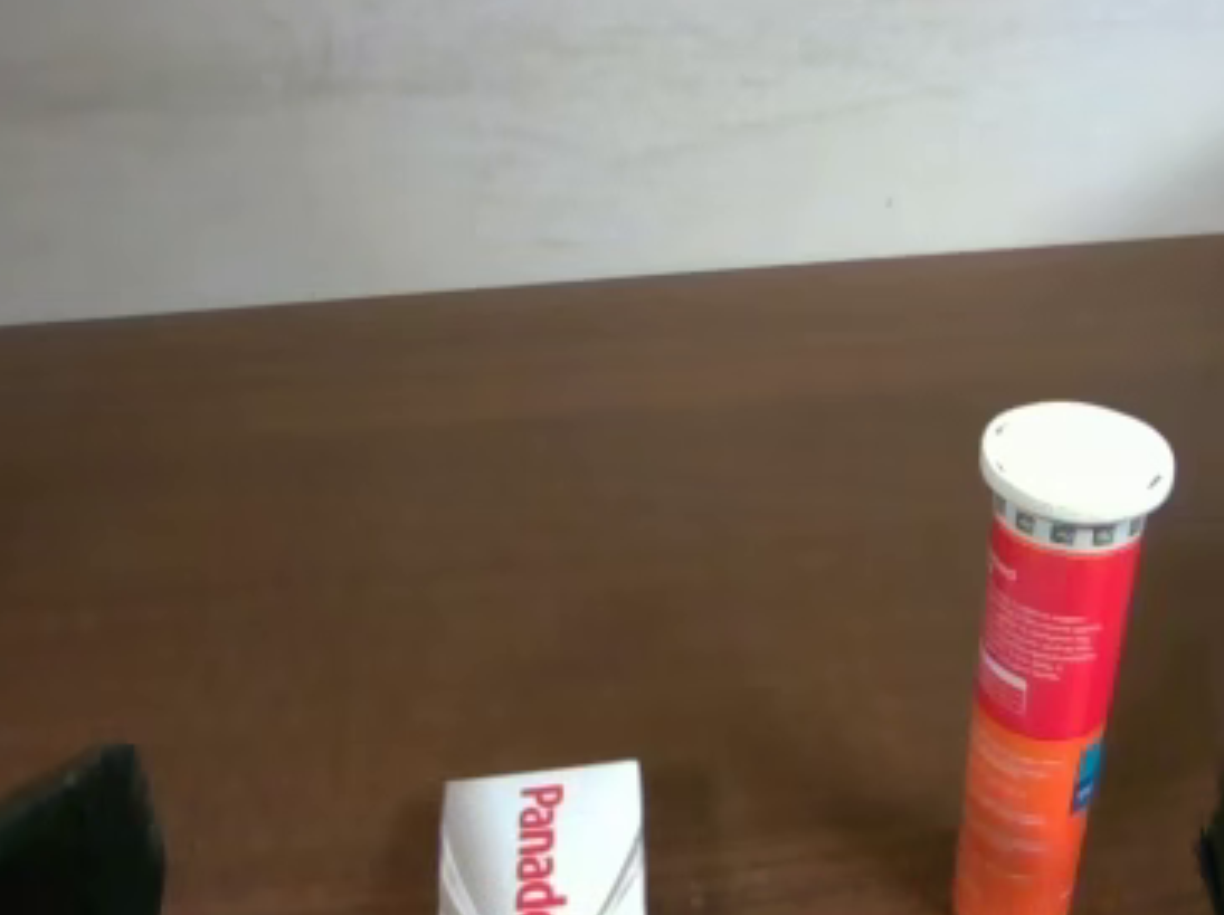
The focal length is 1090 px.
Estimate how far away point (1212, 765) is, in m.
0.304
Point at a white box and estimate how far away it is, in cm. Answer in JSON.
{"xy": [544, 829], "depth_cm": 26.2}
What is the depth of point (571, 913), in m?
0.241
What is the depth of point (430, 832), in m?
0.300
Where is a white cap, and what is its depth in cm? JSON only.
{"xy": [1074, 460], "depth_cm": 20.0}
